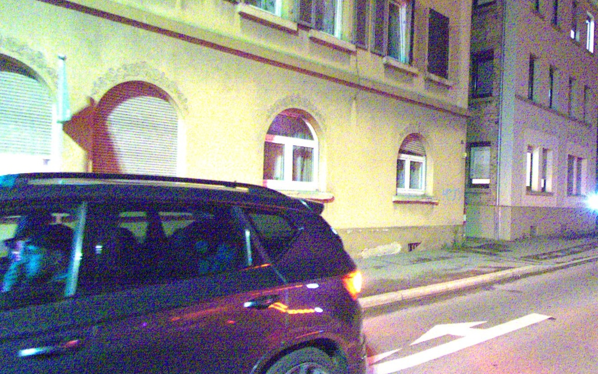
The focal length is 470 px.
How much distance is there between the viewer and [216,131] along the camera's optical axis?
26.4ft

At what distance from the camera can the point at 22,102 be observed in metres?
6.38

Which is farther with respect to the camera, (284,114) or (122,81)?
(284,114)

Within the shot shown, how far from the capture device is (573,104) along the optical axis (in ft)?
63.9

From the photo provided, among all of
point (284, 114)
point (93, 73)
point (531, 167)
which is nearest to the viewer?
point (93, 73)

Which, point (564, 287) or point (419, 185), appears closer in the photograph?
point (564, 287)

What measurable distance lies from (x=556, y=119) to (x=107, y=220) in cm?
1900

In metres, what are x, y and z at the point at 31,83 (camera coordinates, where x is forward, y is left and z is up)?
(6.44, 3.51, 1.30)

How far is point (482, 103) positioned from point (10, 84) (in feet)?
47.0

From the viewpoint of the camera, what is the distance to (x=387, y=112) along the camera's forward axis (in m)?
11.0

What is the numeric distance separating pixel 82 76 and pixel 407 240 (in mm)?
7891

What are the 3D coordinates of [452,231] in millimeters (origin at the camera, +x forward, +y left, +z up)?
(12869, -4313, -1192)

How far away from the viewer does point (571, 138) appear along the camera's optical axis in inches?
741

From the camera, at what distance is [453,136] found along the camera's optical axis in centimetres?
1295

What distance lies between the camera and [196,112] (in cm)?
779

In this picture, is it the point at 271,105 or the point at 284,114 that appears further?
the point at 284,114

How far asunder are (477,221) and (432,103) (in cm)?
591

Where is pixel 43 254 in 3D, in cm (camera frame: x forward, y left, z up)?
(222, 117, -30)

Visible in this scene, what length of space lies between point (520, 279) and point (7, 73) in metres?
8.80

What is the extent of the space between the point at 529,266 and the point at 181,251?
8.47m

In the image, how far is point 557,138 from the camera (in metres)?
17.8

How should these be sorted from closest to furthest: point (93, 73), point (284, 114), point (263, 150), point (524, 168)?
point (93, 73), point (263, 150), point (284, 114), point (524, 168)

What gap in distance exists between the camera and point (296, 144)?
32.6 ft
